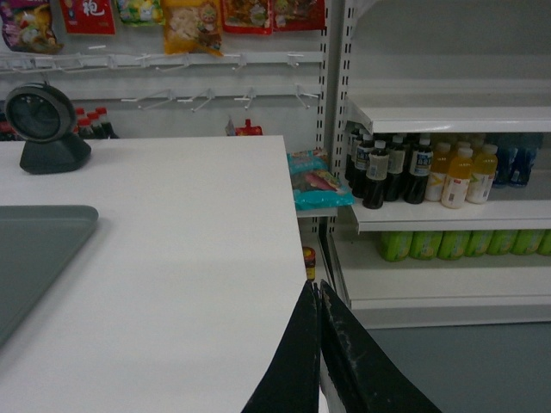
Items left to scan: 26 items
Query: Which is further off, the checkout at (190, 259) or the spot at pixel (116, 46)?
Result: the spot at pixel (116, 46)
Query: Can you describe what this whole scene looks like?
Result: It looks like a small shop or a mock store, with a white counter in the foreground and white shelving behind it. Colorful snack bags hang along the top, and bottles and green packages sit on the shelves to the right. A dark, round-headed device stands on the left of the counter.
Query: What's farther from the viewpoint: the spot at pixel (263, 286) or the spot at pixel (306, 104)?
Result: the spot at pixel (306, 104)
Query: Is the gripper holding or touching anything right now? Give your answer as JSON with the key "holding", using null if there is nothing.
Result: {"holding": null}
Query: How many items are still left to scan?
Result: There are 26 items left to scan.
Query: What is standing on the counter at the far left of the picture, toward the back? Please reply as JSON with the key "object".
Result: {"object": "dark device with a round head on a block-shaped base"}
